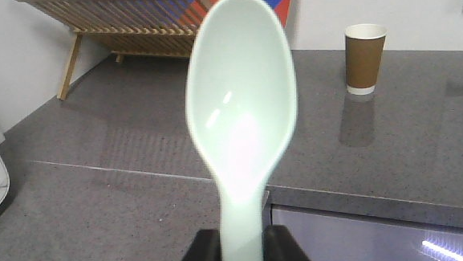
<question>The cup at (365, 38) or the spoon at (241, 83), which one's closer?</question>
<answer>The spoon.</answer>
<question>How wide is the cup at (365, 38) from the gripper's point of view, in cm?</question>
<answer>6.8 cm.</answer>
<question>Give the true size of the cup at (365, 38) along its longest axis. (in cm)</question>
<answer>14.8 cm.</answer>
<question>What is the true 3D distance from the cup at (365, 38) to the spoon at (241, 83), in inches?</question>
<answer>26.8 in.</answer>
